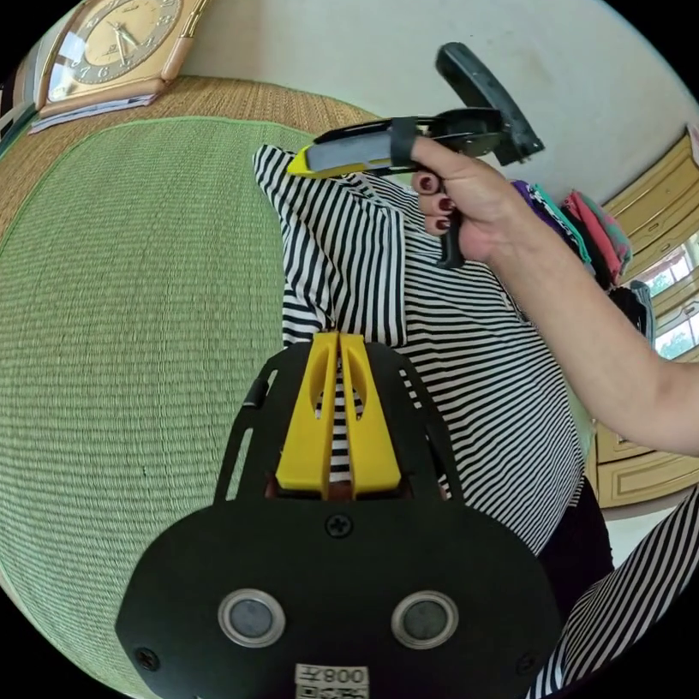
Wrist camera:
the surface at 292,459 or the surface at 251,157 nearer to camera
The nearer one is the surface at 292,459.
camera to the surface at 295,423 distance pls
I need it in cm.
It's 7.7 cm away.
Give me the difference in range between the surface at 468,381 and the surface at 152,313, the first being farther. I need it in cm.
My estimate is 10.4 cm.
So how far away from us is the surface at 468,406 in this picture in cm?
About 21.5 cm.
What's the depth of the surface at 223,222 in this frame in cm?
Close to 16.0 cm.
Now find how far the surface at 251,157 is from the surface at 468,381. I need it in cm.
Around 32.5 cm.
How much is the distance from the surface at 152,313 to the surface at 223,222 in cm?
It comes to 9.2 cm.
